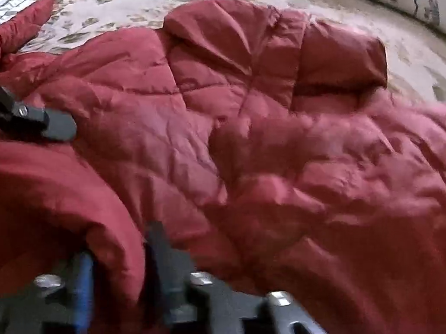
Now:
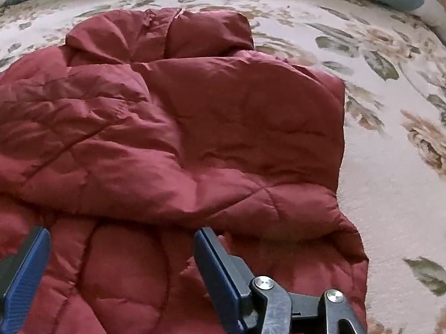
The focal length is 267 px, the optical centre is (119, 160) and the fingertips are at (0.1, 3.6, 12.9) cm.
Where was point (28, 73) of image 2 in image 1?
[112, 56]
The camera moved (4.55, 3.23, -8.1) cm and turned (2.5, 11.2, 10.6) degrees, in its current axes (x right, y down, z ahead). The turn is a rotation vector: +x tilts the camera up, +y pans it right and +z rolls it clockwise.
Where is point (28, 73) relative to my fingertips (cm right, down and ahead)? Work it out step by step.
In image 1: (112, 56)
Lens distortion: too large to triangulate
Depth by eye ≈ 31.4 cm
Right of the camera ≈ -11.5 cm
Down from the camera ≈ -11.1 cm
From the fingertips = (right, down, depth) - fingertips = (-11.5, -11.1, 31.4) - (0.1, 3.6, 12.9) = (-11.6, -14.7, 18.5) cm
Would closing now pinch that exact spot? no
